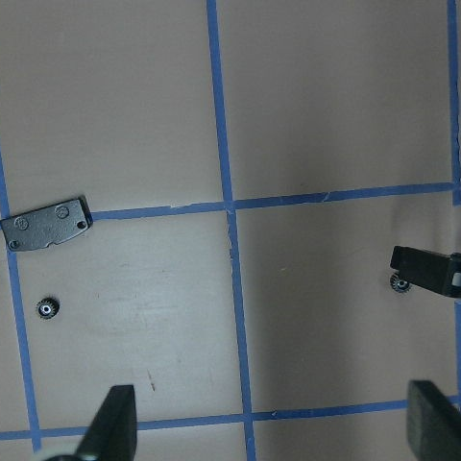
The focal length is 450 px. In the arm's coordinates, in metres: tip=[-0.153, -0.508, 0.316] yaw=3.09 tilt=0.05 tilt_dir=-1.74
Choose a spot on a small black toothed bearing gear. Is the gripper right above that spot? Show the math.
Small black toothed bearing gear: at (49, 306)
Going straight down, the gripper lands at: (246, 266)
Gap right in the image ≈ -0.212 m
Gap up in the image ≈ -0.037 m
Image right, in the arm's axes = (cos(yaw), sin(yaw)) = (cos(3.09), sin(3.09)) = (-0.999, 0.052)
Image up, in the arm's axes = (-sin(yaw), cos(yaw)) = (-0.052, -0.999)
Move = gap right × image right + gap up × image up = -0.212 × (-0.999, 0.052) + (-0.037) × (-0.052, -0.999) = (0.214, 0.026) m
Target = tip + move = (-0.153, -0.508) + (0.214, 0.026) = (0.061, -0.482) m
Distance to move = √(0.214² + 0.026²) = 0.216 m
Lined up (within 0.02 m)? 0.216 ≥ 0.02, so no
